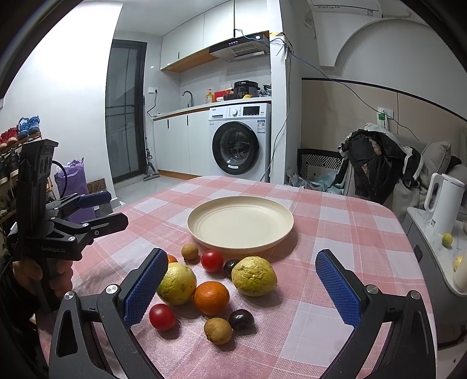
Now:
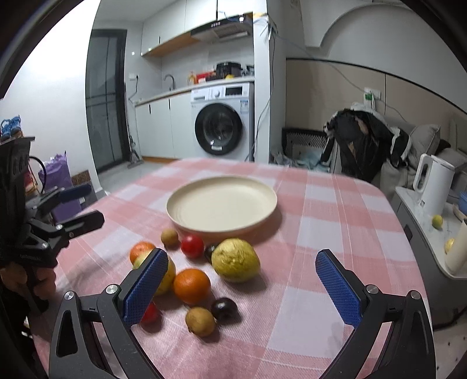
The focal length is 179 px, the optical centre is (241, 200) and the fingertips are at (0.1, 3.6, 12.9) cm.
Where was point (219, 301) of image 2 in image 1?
[237, 312]
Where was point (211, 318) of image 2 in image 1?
[229, 327]
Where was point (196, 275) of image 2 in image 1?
[216, 287]
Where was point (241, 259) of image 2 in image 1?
[260, 275]
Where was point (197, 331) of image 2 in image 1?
[215, 339]
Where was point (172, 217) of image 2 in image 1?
[193, 233]
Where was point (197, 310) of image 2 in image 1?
[216, 320]
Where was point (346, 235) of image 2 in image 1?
[357, 254]
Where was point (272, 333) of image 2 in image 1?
[284, 343]
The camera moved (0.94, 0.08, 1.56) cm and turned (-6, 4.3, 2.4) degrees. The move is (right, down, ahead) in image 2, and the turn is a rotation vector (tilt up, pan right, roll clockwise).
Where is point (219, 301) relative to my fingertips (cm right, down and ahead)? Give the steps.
In image 1: (237, 312)
Lens distortion: too large to triangulate
Depth by eye ≈ 14.9 cm
Right of the camera ≈ -2.1 cm
Down from the camera ≈ 9.5 cm
From the fingertips = (right, down, depth) - fingertips = (-2.1, 9.5, 14.9) - (0.1, 3.6, 12.9) = (-2.2, 5.9, 2.0) cm
Would closing now pinch that exact spot? no
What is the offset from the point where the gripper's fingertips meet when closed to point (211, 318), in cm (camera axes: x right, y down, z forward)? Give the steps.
In image 1: (229, 327)
Lens distortion: too large to triangulate
Depth by eye ≈ 13.2 cm
Right of the camera ≈ -2.6 cm
Down from the camera ≈ 10.4 cm
From the fingertips = (right, down, depth) - fingertips = (-2.6, 10.4, 13.2) - (0.1, 3.6, 12.9) = (-2.7, 6.8, 0.3) cm
Would closing now pinch that exact spot? no
